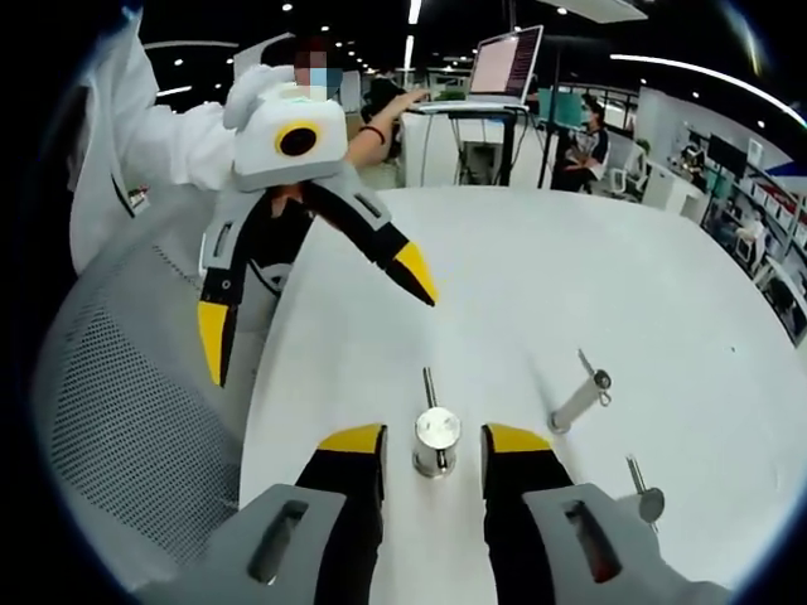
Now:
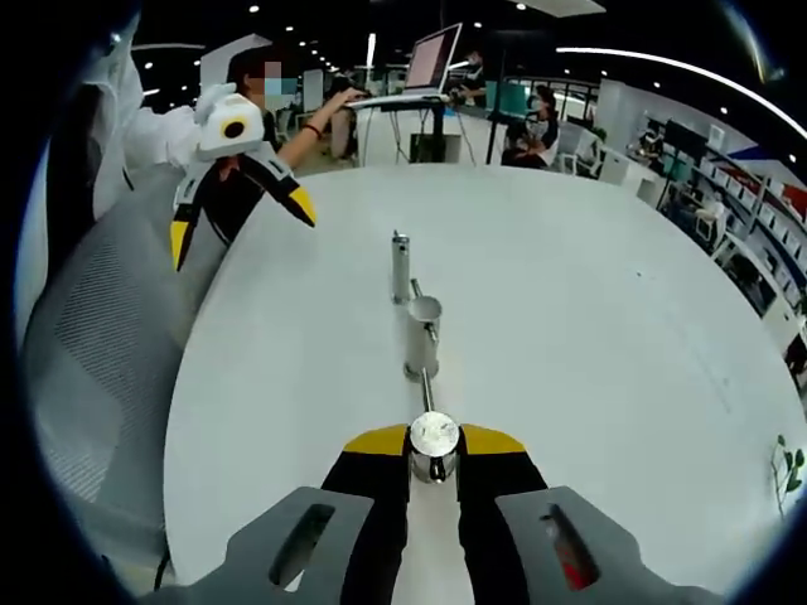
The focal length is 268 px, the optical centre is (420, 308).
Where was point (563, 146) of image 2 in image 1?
[612, 160]
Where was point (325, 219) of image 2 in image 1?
hidden
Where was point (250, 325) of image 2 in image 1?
hidden
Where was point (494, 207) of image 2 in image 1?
[609, 261]
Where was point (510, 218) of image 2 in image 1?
[628, 280]
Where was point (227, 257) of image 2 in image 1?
[279, 318]
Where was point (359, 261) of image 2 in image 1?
[491, 356]
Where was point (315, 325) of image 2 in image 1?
[454, 475]
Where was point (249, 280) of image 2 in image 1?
[322, 373]
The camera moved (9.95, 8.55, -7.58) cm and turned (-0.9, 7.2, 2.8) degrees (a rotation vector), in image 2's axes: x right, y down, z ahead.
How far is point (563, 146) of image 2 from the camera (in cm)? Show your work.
Same point in image 1: (612, 160)
Lens distortion: too large to triangulate
Depth by eye ≈ 211.4 cm
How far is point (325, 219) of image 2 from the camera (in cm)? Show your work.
Same point in image 1: hidden, so can't triangulate
Depth by eye ≈ 36.5 cm
